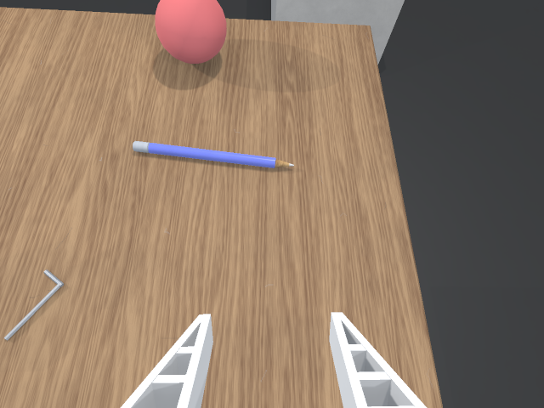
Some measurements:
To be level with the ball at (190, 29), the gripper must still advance 25.3 centimeters.
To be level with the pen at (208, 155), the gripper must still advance 20.8 centimeters.
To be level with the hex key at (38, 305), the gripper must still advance 11.5 centimeters.
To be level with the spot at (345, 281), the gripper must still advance 13.8 centimeters.
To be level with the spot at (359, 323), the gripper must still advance 11.6 centimeters.
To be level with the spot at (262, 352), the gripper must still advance 10.0 centimeters.
